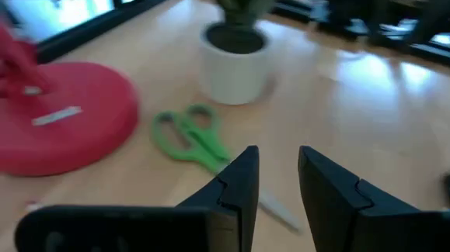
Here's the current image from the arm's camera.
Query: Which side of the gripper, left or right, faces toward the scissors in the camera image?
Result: left
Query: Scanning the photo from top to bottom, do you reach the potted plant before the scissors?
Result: yes
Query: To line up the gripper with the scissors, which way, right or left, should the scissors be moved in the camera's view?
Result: right
